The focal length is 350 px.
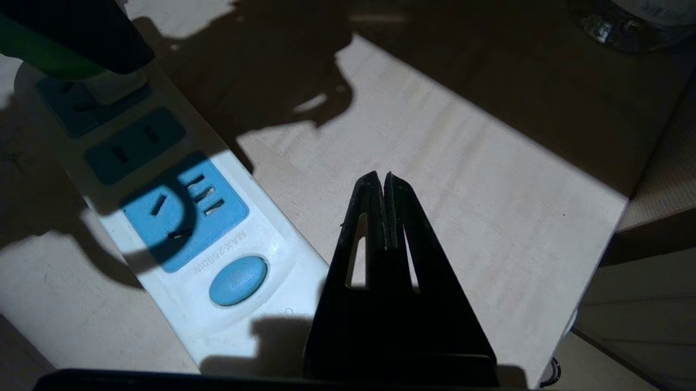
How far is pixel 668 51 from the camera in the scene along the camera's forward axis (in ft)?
0.646

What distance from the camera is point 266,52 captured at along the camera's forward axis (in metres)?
0.202

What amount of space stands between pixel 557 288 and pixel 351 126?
12.0 cm

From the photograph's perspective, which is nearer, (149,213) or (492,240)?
(149,213)

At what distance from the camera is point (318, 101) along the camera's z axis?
0.188m

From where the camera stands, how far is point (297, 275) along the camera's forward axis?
129mm

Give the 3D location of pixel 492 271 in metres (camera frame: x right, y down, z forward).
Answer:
(0.063, 0.033, 0.155)

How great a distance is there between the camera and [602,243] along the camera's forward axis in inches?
6.25

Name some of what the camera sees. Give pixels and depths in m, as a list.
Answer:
- power strip (180,212): 0.133 m
- bench (462,178): 0.172 m

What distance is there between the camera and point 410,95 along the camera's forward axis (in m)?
0.191

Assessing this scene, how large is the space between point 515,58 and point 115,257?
0.230 meters

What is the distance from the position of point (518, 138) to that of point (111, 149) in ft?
0.615

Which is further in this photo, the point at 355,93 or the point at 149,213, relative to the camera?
the point at 355,93

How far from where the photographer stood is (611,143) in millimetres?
178

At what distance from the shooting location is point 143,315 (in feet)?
0.483

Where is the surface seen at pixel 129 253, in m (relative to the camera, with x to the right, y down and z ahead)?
(-0.080, 0.021, 0.128)

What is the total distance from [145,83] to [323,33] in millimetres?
103

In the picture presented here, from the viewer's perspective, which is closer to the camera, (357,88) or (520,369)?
(520,369)
